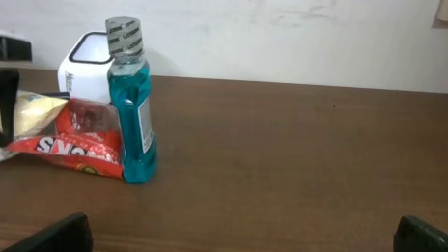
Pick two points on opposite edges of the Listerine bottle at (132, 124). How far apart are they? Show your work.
Actual size ~ 17.8 cm
Opposite edges: (123, 17), (138, 183)
Size in the image = sqrt((138 - 123)**2 + (183 - 17)**2) = 167 px
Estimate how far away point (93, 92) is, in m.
0.500
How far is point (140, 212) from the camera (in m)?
0.321
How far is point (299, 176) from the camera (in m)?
0.385
